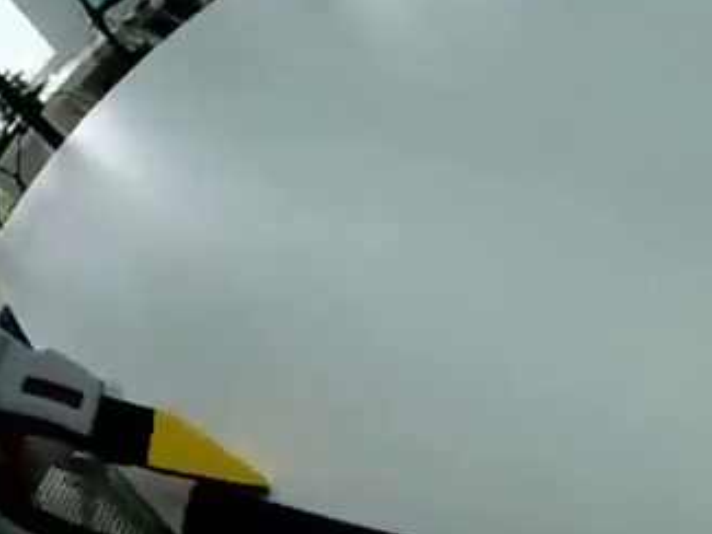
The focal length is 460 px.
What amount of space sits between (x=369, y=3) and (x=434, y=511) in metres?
0.469

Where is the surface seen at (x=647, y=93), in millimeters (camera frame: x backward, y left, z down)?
(-210, -155, -108)

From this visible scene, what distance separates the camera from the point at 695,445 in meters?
0.110

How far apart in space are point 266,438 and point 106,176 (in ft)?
1.352

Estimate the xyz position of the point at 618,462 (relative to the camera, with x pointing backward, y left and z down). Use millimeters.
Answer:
(-119, -83, 60)

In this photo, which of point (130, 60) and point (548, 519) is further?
point (130, 60)

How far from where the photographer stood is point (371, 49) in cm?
35.2

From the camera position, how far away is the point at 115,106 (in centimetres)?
66.1

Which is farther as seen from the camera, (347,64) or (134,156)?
(134,156)

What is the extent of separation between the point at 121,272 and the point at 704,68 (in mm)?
415

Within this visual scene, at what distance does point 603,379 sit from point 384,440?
82mm

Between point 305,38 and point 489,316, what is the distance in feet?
1.248

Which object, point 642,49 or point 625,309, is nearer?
point 625,309

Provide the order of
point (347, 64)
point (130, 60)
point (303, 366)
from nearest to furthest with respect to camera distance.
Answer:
point (303, 366)
point (347, 64)
point (130, 60)

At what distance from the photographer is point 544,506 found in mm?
122

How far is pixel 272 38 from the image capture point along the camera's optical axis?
478 mm

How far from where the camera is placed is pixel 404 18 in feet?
1.222

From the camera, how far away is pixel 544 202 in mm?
191

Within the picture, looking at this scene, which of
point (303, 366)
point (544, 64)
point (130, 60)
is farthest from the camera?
point (130, 60)

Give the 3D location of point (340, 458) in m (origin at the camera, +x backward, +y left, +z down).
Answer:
(-0.162, 0.007, 0.071)

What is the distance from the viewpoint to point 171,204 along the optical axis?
333 mm

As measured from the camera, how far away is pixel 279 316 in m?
0.216

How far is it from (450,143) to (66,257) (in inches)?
14.58
